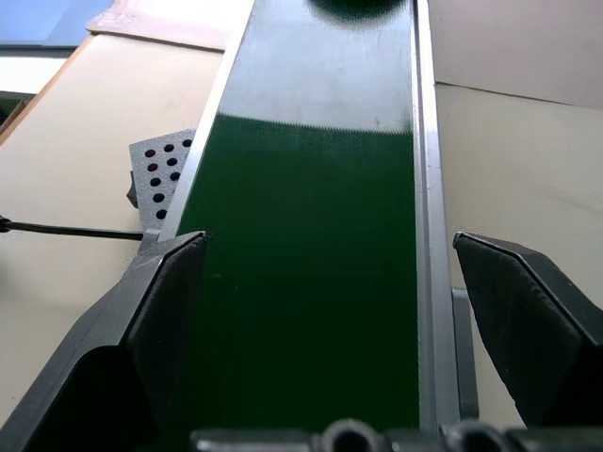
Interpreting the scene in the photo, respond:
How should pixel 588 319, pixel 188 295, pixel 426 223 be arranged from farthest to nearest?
pixel 426 223
pixel 188 295
pixel 588 319

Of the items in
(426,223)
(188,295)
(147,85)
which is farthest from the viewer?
(147,85)

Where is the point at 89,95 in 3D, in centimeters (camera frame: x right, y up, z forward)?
(-12.3, 7.7, 21.4)

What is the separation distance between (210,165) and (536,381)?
12.5 centimetres

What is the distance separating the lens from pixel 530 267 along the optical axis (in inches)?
2.90

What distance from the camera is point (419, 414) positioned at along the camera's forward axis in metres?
0.101

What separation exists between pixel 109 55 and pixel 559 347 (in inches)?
10.59

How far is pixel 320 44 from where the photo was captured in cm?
17.8

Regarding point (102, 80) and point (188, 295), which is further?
point (102, 80)

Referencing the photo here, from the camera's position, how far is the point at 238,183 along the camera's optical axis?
0.466 feet

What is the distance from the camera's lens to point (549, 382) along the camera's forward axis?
0.064 metres

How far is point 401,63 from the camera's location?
0.550 ft

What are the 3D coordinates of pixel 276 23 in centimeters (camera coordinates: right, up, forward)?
(-1.3, 10.7, 19.3)

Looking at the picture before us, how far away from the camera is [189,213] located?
13.6 cm

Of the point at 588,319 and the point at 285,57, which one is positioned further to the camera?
the point at 285,57

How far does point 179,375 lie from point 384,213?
8.6 cm

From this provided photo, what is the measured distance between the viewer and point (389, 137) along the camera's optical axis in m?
0.148

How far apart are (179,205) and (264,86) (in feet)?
0.228

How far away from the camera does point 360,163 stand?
143 mm

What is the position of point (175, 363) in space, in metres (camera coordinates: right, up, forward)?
(-0.025, -0.028, 0.075)

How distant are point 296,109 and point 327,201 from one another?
4.8 cm

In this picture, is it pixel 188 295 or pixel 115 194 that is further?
pixel 115 194
